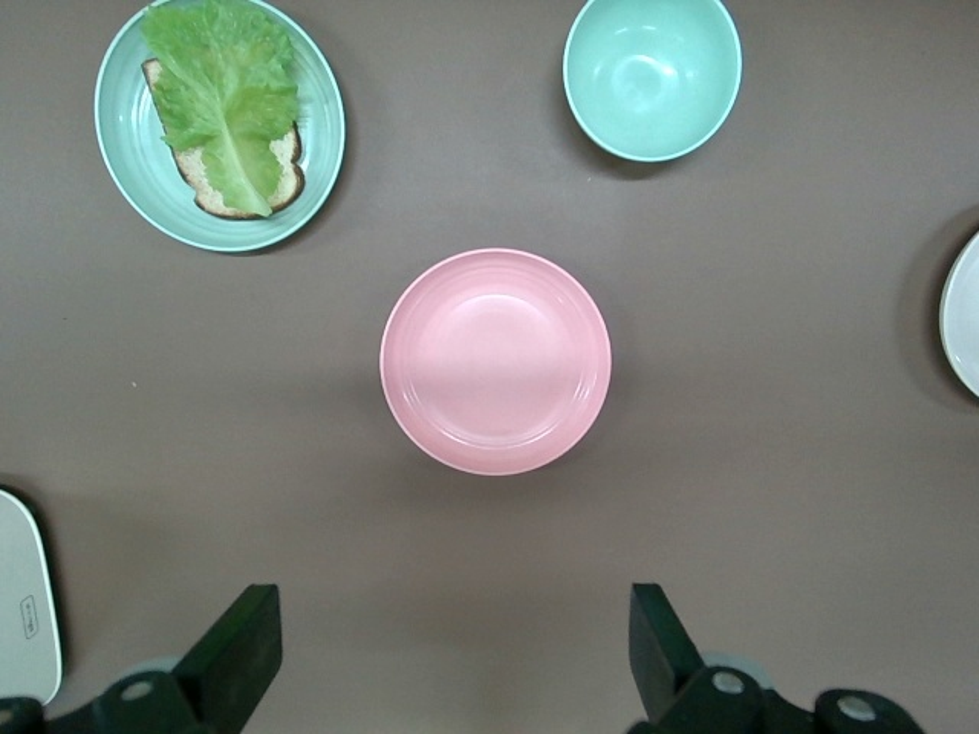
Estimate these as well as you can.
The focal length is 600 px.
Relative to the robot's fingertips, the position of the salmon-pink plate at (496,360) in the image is higher.
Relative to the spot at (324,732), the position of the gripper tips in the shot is higher.
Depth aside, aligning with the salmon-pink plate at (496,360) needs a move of 0.5 in to the right and 1.7 in up.
